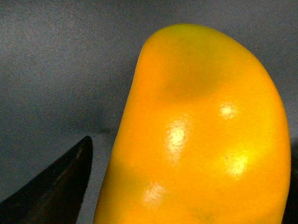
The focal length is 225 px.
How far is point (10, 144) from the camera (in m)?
0.113
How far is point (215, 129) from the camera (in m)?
0.063
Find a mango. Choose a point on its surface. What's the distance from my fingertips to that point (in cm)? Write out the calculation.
Where the fingertips would meet: pixel (175, 145), depth ≈ 10.0 cm
Mango: pixel (202, 138), depth ≈ 6.3 cm
Forward = object depth - fingertip depth = 6.3 - 10.0 = -3.7 cm
Right of the fingertips ≈ 0.5 cm
Down from the fingertips ≈ -1.1 cm
Distance = sqrt(forward^2 + right^2 + down^2) = sqrt((-3.7)^2 + 0.5^2 + (-1.1)^2) = 3.9 cm
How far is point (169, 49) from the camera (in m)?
0.073
